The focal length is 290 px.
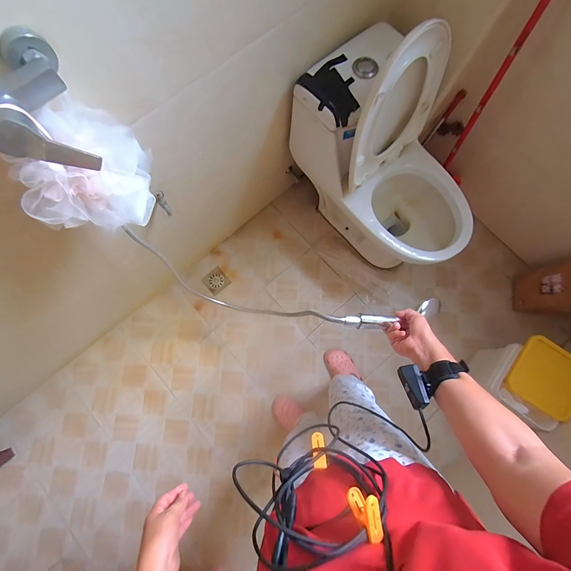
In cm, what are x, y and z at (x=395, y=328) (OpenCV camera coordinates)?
(22.7, 8.8, 59.6)

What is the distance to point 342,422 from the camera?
2.100 feet

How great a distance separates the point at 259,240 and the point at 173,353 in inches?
25.57

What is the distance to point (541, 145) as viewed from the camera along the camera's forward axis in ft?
3.213

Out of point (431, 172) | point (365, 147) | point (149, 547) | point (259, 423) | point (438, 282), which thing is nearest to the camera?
point (149, 547)

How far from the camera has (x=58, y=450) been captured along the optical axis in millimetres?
1185

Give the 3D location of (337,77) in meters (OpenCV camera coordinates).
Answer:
(0.143, -0.574, 0.797)

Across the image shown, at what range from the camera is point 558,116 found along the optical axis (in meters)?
0.866

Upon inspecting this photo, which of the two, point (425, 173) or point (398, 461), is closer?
point (398, 461)

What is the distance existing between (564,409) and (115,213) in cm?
148.0

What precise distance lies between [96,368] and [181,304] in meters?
0.453

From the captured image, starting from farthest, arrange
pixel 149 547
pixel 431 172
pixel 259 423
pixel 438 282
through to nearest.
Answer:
pixel 438 282 → pixel 259 423 → pixel 431 172 → pixel 149 547

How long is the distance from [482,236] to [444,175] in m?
0.513

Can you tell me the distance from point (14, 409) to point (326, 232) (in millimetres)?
1533

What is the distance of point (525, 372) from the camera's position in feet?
3.433

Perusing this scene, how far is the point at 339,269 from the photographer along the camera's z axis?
1355 millimetres

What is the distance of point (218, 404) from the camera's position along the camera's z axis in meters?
1.252

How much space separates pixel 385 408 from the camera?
1.233m

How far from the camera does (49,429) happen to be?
3.966 ft

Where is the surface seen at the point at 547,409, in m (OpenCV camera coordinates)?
(0.921, 0.434, 1.014)

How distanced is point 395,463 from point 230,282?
1.048m

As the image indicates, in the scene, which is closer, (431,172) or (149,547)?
(149,547)

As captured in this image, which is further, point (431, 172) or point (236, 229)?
point (236, 229)
